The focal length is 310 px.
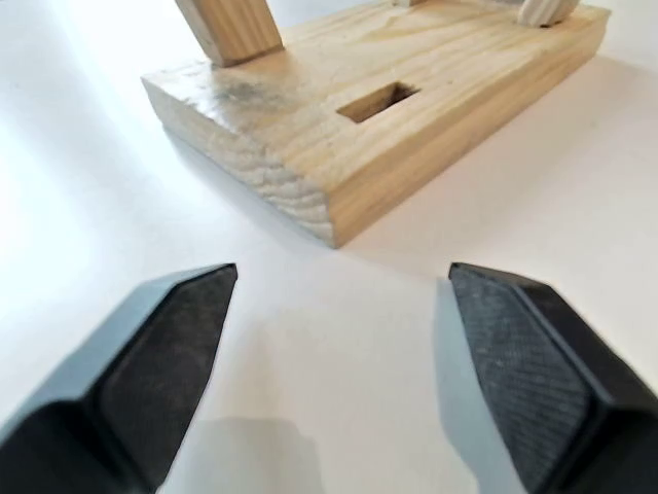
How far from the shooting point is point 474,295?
0.288 ft

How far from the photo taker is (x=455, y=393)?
87mm

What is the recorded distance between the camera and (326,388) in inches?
3.52

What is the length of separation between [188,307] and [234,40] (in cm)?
14.9

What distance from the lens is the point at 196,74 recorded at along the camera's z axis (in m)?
0.160

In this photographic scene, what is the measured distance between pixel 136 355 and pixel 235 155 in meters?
0.100

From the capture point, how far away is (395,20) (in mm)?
195

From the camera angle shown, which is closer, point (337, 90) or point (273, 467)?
point (273, 467)

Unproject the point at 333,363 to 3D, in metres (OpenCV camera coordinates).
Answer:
(0.000, 0.030, 0.094)

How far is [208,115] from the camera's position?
0.134 metres

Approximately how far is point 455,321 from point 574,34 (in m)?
0.187

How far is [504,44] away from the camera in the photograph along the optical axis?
0.527ft

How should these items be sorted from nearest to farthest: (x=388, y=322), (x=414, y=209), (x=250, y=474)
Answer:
1. (x=250, y=474)
2. (x=388, y=322)
3. (x=414, y=209)

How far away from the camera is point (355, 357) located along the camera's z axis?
9.4 cm

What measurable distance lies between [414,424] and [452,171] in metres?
0.109

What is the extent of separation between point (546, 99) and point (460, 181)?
9.4 cm

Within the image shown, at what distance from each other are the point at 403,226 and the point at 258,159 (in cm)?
6.3

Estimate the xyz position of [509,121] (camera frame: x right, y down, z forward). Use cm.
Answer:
(9.2, -7.4, 16.5)

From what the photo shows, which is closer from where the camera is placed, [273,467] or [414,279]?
[273,467]

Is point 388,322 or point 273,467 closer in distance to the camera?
point 273,467

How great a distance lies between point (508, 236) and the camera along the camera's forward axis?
0.118 meters

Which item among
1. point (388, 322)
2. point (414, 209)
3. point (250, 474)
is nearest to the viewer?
point (250, 474)

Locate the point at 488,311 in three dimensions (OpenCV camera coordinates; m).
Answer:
(0.039, 0.012, 0.079)
